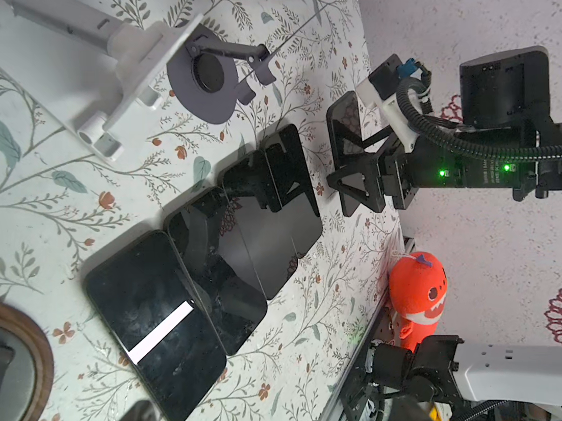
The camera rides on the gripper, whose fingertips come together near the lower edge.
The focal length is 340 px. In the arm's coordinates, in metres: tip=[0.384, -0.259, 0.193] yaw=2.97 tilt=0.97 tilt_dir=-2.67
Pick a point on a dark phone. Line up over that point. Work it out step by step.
Dark phone: pixel (139, 287)
Going straight down, the gripper lands at: (44, 319)
Gap right in the picture ~ 0.060 m
Gap up in the picture ~ 0.013 m
Picture right, in the arm's axes = (cos(yaw), sin(yaw)) = (cos(2.97), sin(2.97)) = (-0.985, 0.171)
Picture up, in the arm's axes = (-sin(yaw), cos(yaw)) = (-0.171, -0.985)
Move = gap right * picture right + gap up * picture up = 0.060 * (-0.985, 0.171) + 0.013 * (-0.171, -0.985) = (-0.061, -0.003) m
New position = tip + move = (0.384, -0.259) + (-0.061, -0.003) = (0.323, -0.262) m
Length of the move = sqrt((-0.061)**2 + (-0.003)**2) = 0.061 m
Lined up before the move (within 0.02 m)? 0.061 >= 0.02, so no
